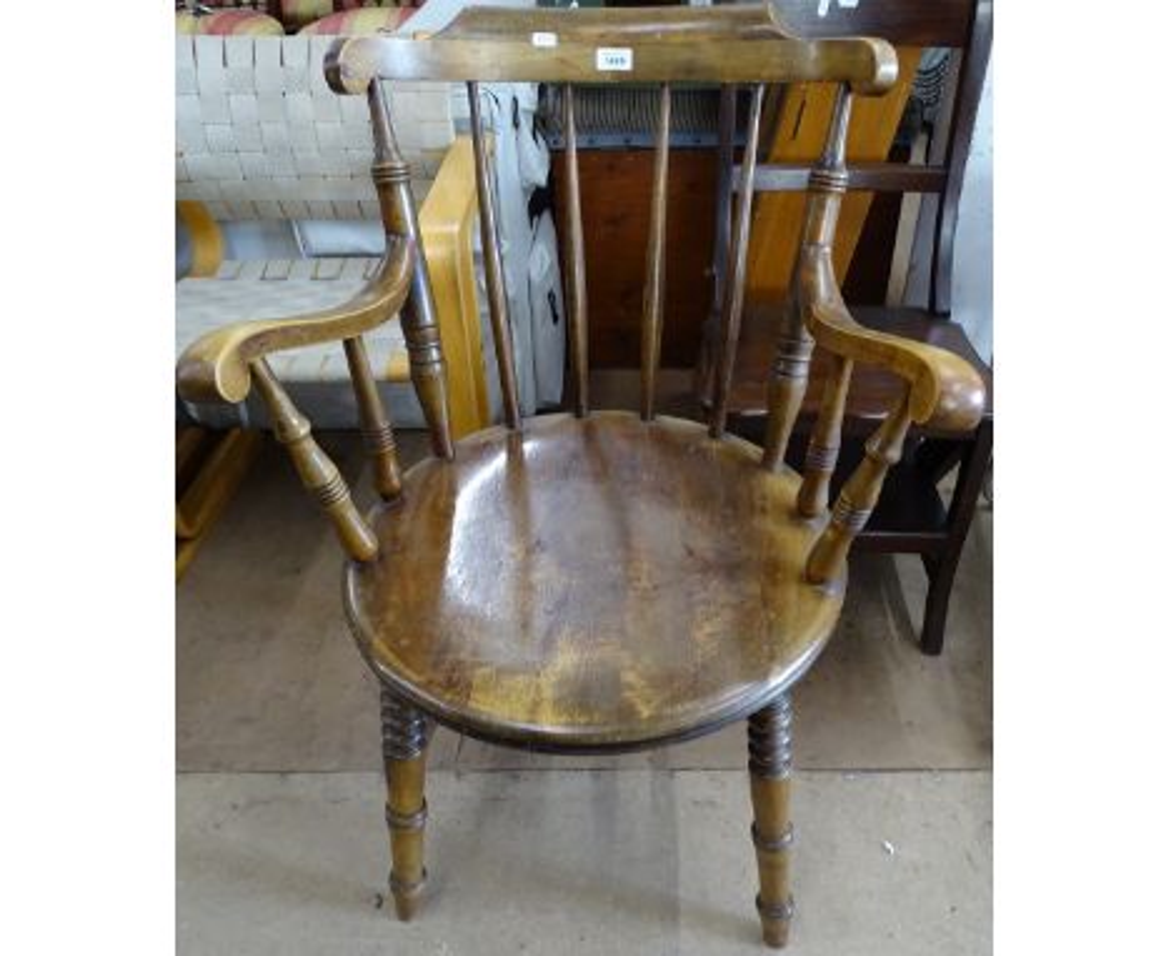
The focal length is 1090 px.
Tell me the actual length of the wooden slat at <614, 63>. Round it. 23 in
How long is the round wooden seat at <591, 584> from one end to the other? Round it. 19 in
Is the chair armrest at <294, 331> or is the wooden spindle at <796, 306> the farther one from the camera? The wooden spindle
